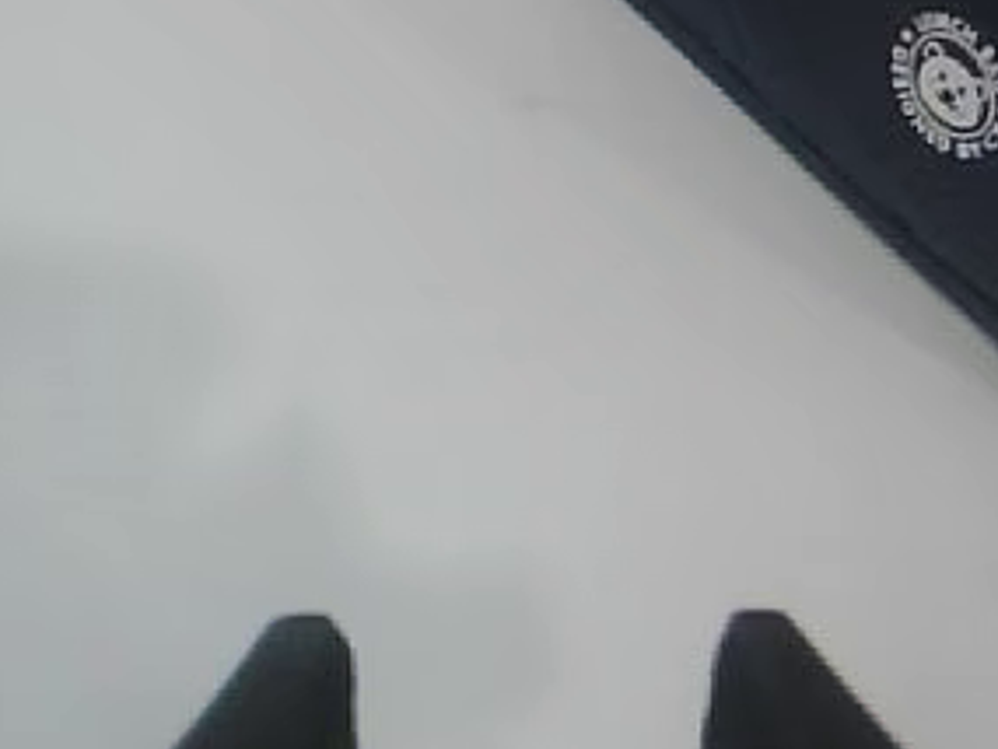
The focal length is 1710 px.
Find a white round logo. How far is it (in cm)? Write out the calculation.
Pixel: (950, 75)
Opposite edges: (920, 16), (981, 154)
Size in pixels = √((981 − 920)² + (154 − 16)²) = 151 px
Actual size ≈ 2.6 cm
Distance from the camera = focal length × actual size ÷ size in pixels = 1710 × 2.6 ÷ 151 = 29.4 cm
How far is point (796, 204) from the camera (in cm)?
35.6
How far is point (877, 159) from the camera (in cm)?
32.7
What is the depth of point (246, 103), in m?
0.372
